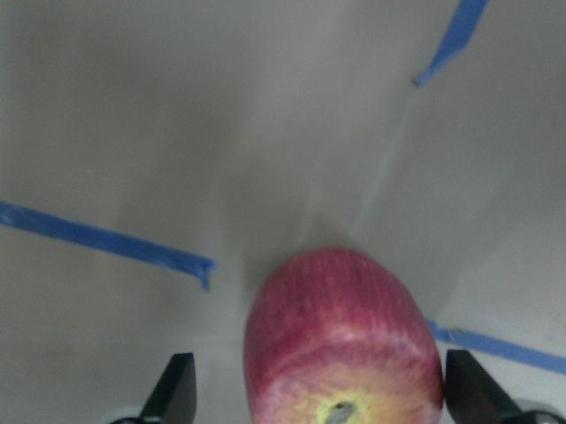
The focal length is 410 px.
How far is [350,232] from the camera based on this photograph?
0.207m

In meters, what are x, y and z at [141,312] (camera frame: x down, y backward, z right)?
(0.051, -0.214, -0.075)

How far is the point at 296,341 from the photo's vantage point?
0.156m

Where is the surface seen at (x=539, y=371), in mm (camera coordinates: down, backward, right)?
(94, -243, 151)

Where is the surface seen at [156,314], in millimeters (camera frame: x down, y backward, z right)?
(53, -215, -68)

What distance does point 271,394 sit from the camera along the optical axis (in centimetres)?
15.5

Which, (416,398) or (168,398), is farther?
(416,398)

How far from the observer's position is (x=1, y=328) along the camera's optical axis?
213 mm

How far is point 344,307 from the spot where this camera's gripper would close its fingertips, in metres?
0.023

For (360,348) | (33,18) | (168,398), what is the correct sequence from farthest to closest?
(33,18) → (360,348) → (168,398)

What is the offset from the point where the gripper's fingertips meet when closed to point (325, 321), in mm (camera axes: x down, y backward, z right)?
(-16, 2, 3)

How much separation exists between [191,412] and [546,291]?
7.73 inches

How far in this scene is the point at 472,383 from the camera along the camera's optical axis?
0.401ft

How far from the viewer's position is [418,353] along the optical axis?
15.4 centimetres

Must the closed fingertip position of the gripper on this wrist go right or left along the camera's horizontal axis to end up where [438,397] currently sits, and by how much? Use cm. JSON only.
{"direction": "right", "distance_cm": 4.6}

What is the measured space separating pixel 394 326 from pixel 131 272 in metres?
0.129

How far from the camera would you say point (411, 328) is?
0.524 feet

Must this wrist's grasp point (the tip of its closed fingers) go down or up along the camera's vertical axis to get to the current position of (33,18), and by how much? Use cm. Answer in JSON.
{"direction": "up", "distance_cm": 14.1}

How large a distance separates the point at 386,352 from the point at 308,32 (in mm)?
134

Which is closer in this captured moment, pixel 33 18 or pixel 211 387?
pixel 33 18

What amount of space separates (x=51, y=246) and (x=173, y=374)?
0.360ft

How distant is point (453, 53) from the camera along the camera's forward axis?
0.184m

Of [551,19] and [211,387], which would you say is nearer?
[551,19]

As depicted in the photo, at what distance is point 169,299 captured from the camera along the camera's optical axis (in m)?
0.212

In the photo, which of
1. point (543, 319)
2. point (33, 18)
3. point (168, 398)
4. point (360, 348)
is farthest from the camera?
point (543, 319)

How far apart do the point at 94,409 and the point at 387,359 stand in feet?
0.588

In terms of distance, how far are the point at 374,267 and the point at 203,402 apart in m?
0.131
